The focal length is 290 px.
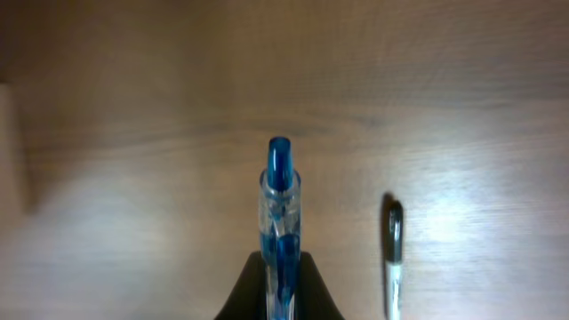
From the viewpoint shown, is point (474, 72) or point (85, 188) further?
point (85, 188)

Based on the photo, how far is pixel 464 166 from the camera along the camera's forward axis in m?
0.20

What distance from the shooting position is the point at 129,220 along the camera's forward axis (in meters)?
0.26

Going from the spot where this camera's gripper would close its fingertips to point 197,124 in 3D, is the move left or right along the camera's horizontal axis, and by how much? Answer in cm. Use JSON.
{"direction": "left", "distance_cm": 6.2}

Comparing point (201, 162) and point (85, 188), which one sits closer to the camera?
point (201, 162)

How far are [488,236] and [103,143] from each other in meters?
0.31

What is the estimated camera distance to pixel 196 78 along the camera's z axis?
0.650ft

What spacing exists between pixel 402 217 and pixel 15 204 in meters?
0.35

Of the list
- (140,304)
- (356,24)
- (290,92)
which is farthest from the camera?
(140,304)

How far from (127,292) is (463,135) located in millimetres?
344

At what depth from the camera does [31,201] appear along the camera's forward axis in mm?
270

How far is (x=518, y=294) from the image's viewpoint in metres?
0.23

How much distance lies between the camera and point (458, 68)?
0.17 metres

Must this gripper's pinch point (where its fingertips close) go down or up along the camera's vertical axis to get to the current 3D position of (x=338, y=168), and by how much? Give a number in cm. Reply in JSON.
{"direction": "up", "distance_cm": 2.8}

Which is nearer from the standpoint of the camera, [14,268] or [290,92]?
[290,92]

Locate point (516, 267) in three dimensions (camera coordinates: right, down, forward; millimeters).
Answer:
(181, 84, 221)

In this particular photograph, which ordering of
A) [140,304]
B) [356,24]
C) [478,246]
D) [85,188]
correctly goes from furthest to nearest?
[140,304] → [85,188] → [478,246] → [356,24]

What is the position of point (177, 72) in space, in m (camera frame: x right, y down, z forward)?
(-0.072, -0.060, 0.198)

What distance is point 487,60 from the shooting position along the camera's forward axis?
0.551ft

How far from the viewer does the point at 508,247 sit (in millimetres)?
215

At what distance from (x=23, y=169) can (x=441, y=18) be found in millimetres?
346

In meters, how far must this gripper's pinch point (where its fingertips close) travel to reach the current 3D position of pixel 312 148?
0.12

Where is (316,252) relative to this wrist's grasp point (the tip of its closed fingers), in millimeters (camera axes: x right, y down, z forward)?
(30, 44, 149)

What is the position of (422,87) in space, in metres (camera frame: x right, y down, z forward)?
(0.088, -0.045, 0.179)

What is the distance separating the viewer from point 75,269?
0.30 metres

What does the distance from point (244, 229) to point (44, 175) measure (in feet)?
0.61
